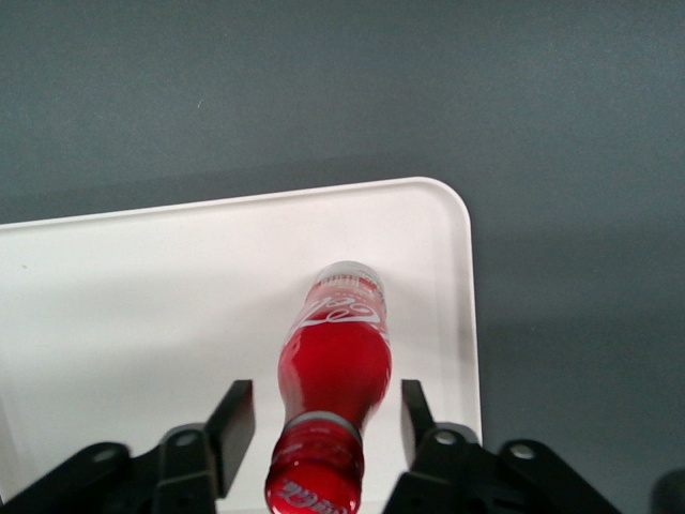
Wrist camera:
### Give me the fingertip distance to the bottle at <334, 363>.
14 millimeters

